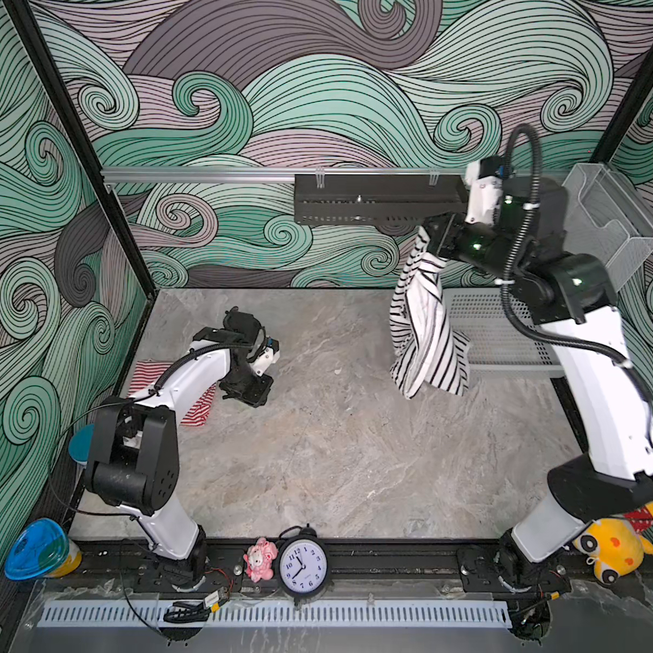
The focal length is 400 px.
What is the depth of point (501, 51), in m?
0.79
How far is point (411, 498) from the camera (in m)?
0.84
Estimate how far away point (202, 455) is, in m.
0.90
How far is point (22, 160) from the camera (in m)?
0.75
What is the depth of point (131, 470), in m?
0.47
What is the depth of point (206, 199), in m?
1.04
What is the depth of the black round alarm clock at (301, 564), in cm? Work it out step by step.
Real size ≈ 10.1 cm
Edges: (274, 569), (328, 558)
Apparent size = √((328 - 274)² + (569 - 558)²) = 55 px
Distance = focal length × real size / apparent size = 400 × 10.1 / 55 = 73.5 cm
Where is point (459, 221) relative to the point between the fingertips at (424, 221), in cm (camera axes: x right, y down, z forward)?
2.0, 2.6, -10.1
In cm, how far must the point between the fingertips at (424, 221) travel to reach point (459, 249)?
11.6
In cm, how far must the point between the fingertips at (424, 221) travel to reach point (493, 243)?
16.0
